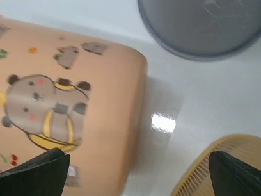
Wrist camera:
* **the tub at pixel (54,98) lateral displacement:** 3 inches left
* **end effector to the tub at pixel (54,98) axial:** 3 inches
